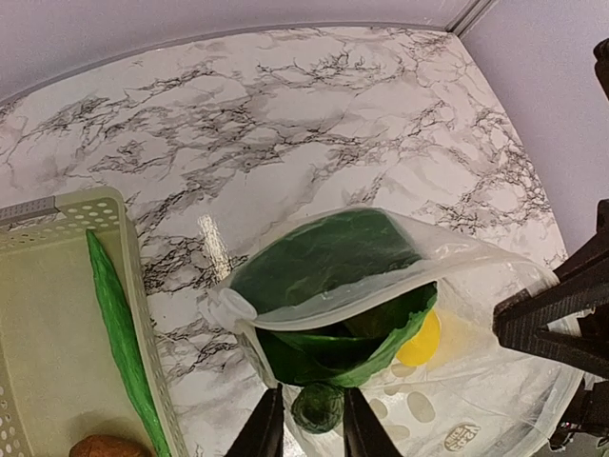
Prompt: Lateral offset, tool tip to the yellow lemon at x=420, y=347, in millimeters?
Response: Taken left-right from the claw, the yellow lemon at x=420, y=347 is located 107 millimeters right.

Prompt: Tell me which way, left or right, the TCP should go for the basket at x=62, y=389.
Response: Relative to the gripper, the basket at x=62, y=389 is on the left.

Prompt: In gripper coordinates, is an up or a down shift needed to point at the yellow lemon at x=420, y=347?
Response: In gripper coordinates, the vertical direction toward the yellow lemon at x=420, y=347 is down.

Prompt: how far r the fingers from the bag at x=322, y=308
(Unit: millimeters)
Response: Measured from the fingertips, the bag at x=322, y=308 is 33 millimeters away.

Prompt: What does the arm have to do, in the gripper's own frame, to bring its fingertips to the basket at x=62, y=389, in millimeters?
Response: Measured from the fingertips in the gripper frame, the basket at x=62, y=389 lies 258 millimeters left, 157 millimeters down and 86 millimeters forward.

